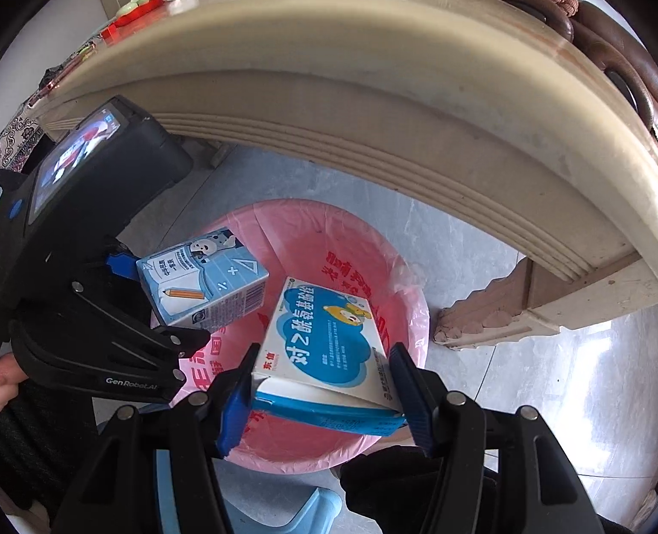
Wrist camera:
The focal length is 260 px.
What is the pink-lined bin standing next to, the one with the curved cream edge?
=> A table
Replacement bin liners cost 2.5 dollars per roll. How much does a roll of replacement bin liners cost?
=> A roll of replacement bin liners costs 2.5 dollars.
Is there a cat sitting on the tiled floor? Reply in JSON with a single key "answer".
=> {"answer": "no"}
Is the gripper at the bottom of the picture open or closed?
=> It's open
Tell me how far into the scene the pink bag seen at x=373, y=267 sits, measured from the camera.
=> 262 millimeters.
